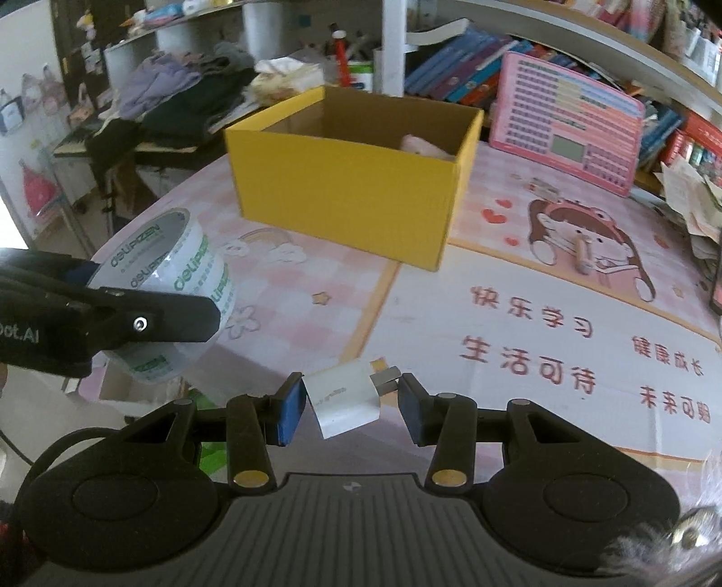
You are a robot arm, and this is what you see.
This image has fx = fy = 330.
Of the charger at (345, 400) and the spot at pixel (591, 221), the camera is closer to the charger at (345, 400).
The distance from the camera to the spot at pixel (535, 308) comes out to 12 inches.
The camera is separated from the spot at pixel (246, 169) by 13 inches.
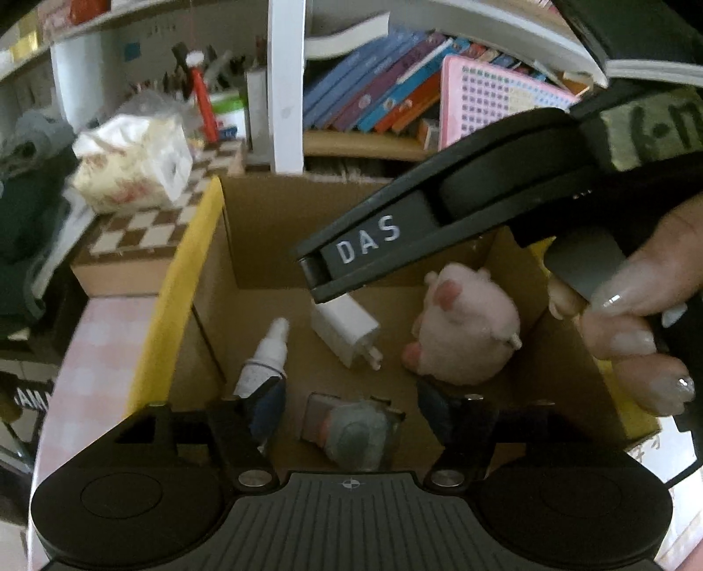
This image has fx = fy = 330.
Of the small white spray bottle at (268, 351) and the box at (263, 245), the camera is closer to the small white spray bottle.
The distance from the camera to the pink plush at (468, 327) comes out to 8 inches.
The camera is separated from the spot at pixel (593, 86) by 18 inches.
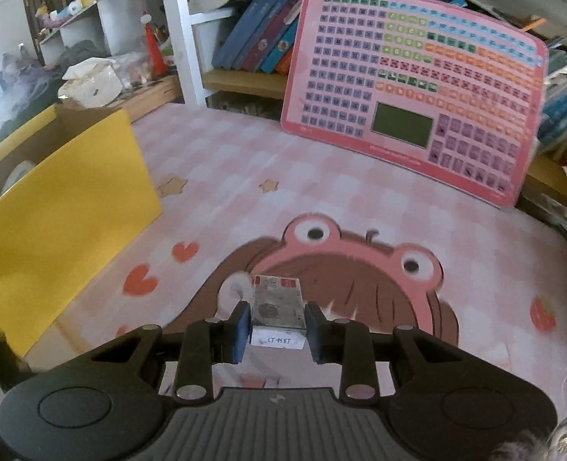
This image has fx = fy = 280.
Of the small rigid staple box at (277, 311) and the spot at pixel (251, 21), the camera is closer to the small rigid staple box at (277, 311).
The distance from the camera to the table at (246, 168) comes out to 13 inches.
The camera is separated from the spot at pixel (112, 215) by 9 inches.
